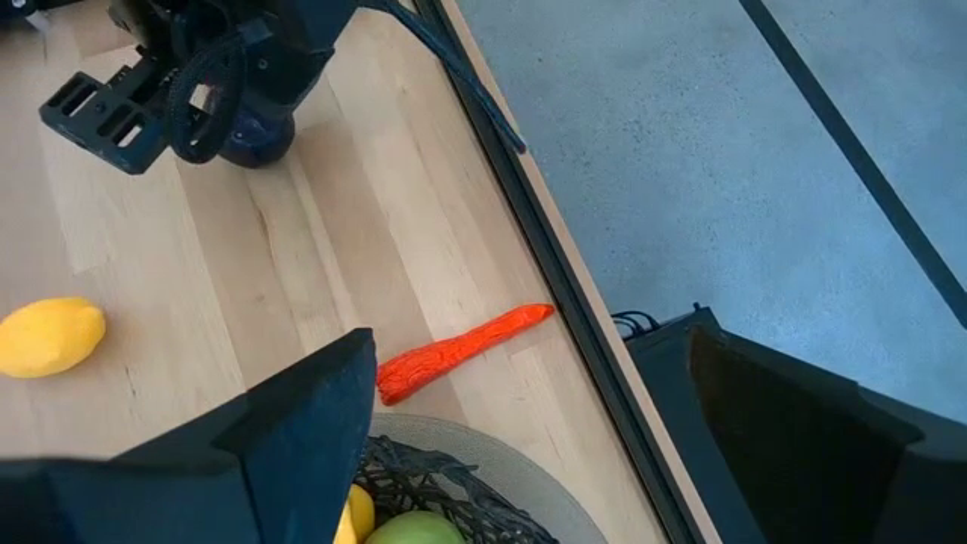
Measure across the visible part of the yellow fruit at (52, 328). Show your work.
Real size: about 5.1 cm
Edges: (52, 299), (52, 374)
Size in the image = 374 - 299 = 75 px
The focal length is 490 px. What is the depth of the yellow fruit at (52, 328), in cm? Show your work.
Distance from the camera = focal length * real size / size in the image = 490 * 5.1 / 75 = 33.3 cm
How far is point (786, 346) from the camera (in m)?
1.232
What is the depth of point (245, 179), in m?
0.402
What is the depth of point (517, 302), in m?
0.392
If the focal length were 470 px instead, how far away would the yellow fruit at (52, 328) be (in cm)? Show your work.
Distance from the camera = focal length * real size / size in the image = 470 * 5.1 / 75 = 32.0 cm
